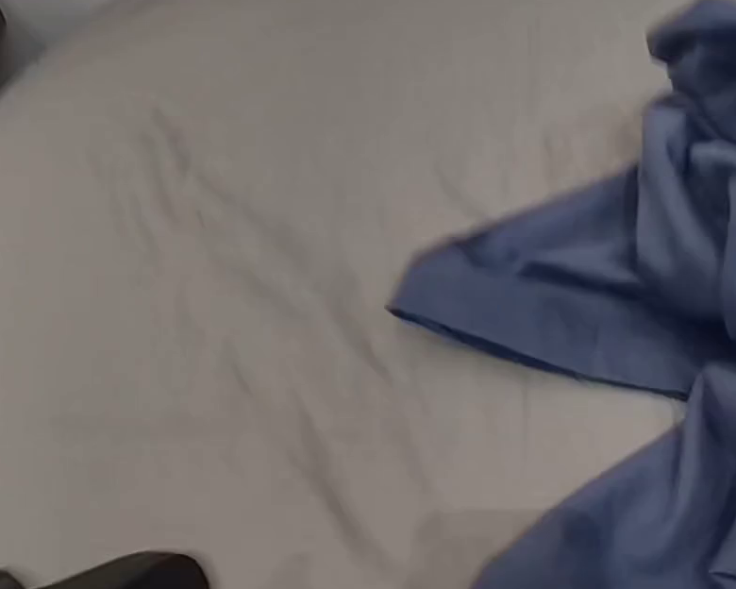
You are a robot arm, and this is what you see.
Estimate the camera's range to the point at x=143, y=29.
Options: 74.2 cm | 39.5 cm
74.2 cm

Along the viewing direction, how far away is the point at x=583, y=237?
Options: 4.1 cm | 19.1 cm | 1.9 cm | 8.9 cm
19.1 cm

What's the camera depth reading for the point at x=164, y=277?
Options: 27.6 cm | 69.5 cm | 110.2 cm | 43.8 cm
27.6 cm

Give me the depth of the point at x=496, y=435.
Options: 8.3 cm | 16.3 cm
16.3 cm

